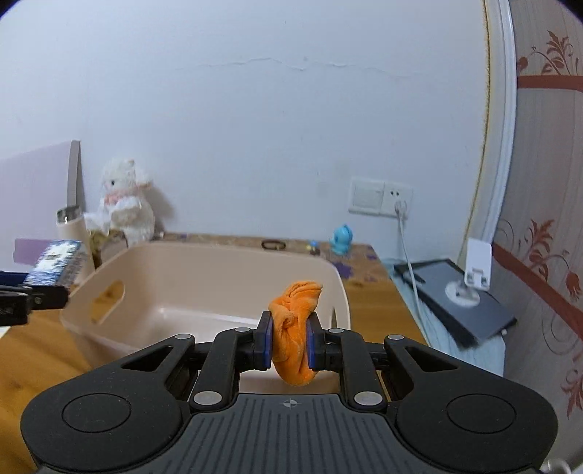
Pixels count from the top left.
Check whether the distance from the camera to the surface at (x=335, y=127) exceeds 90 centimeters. No
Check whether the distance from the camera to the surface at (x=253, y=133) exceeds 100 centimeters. No
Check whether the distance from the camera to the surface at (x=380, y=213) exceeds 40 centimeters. Yes
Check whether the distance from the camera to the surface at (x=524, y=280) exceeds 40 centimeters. Yes
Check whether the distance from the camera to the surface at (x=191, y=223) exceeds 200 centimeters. No
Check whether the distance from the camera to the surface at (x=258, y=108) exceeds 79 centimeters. No
